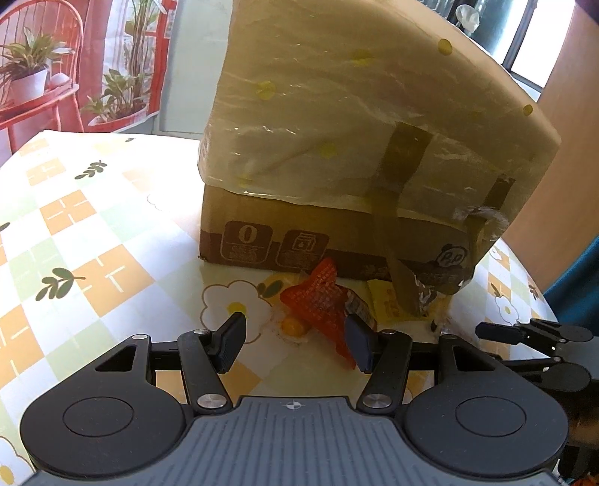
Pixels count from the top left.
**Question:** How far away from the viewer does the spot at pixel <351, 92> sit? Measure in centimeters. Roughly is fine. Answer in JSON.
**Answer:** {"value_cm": 13}

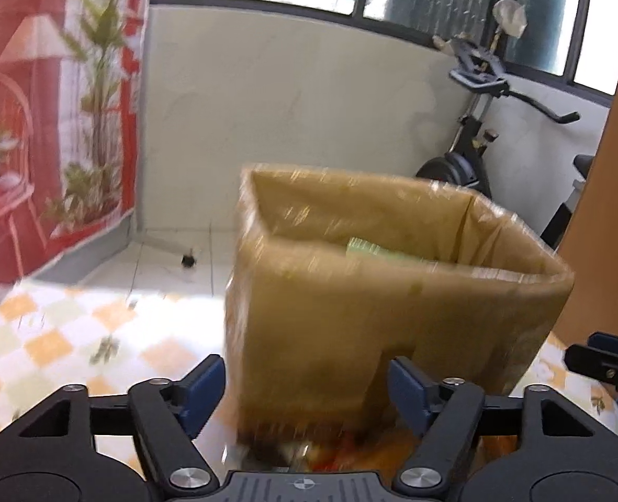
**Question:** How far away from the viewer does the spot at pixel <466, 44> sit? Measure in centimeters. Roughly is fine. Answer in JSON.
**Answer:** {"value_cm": 130}

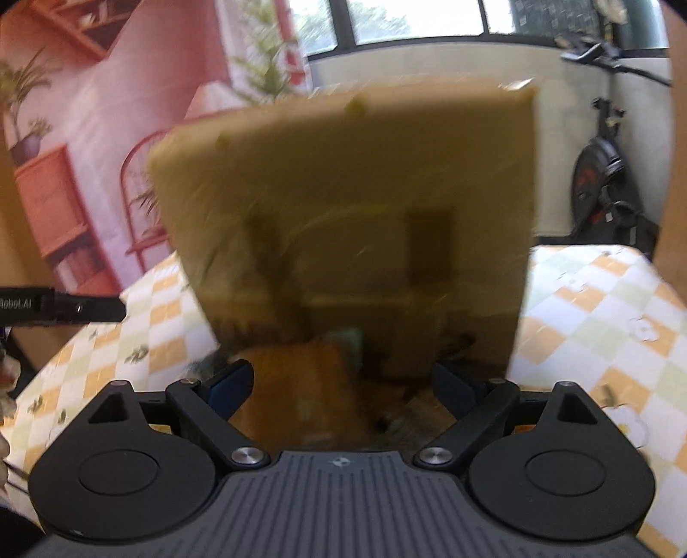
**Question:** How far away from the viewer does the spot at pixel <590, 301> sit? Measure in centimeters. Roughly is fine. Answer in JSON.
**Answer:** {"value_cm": 29}

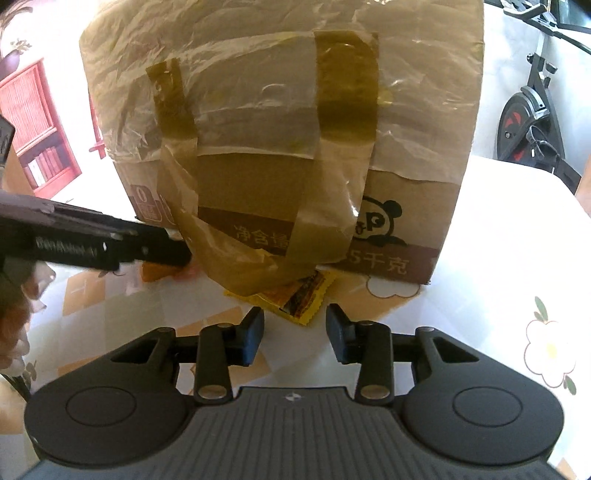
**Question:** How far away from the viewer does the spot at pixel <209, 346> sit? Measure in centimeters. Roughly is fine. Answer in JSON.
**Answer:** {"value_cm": 8}

